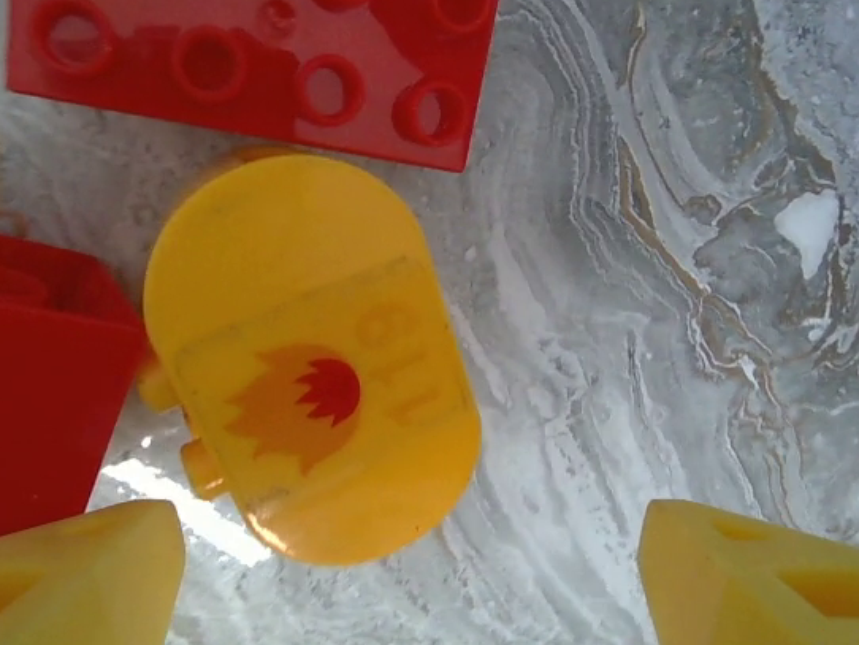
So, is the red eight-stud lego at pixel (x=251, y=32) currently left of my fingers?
yep
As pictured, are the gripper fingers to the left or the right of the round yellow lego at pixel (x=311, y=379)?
right
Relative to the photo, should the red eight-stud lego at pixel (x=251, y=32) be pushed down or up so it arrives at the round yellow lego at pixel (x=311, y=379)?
down
